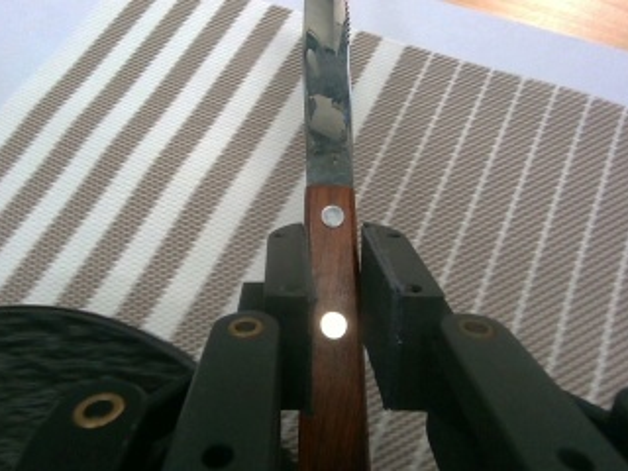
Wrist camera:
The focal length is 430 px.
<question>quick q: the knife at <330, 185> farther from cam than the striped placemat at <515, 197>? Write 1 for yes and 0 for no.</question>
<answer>0</answer>
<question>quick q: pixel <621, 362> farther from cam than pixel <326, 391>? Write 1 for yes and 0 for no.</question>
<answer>1</answer>
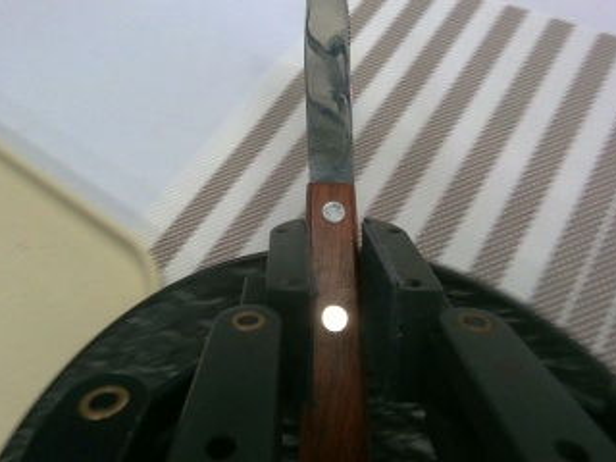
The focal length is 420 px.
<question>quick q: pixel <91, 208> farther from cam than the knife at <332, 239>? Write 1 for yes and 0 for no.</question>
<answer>1</answer>
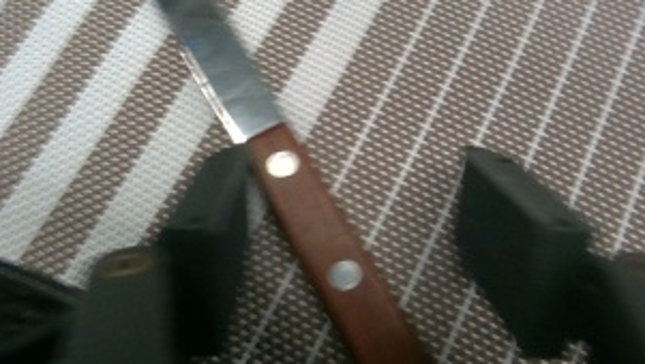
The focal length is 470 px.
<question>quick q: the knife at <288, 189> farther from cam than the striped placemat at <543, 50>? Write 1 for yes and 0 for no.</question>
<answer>0</answer>
